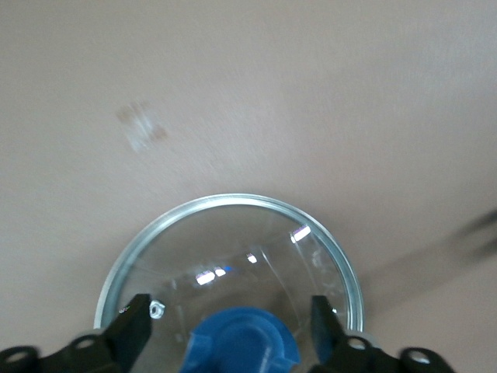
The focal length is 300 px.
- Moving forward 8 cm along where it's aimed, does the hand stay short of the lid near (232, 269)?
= nope
